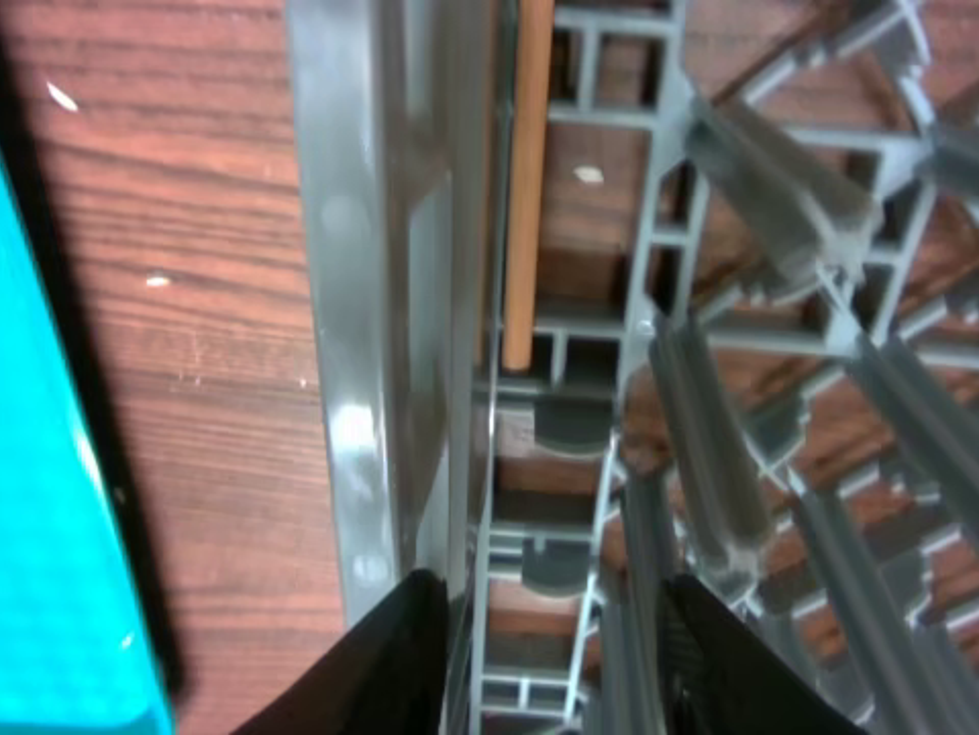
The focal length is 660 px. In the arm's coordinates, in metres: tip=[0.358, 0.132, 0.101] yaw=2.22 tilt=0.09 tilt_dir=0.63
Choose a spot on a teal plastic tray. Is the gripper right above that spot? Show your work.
Teal plastic tray: pixel (27, 650)
Going straight down, the gripper lands at: (551, 331)
Error right in the image ≈ -0.210 m
Error up in the image ≈ -0.153 m
Image right, in the arm's axes = (cos(yaw), sin(yaw)) = (cos(2.22), sin(2.22)) = (-0.605, 0.797)
Image up, in the arm's axes = (-sin(yaw), cos(yaw)) = (-0.797, -0.605)
Move = error right × image right + error up × image up = -0.210 × (-0.605, 0.797) + (-0.153) × (-0.797, -0.605) = (0.249, -0.075) m
Target = tip + move = (0.358, 0.132) + (0.249, -0.075) = (0.607, 0.057) m
Length of the move = √(0.249² + (-0.075)²) = 0.260 m
Lined up (within 0.02 m)? 0.260 ≥ 0.02, so no
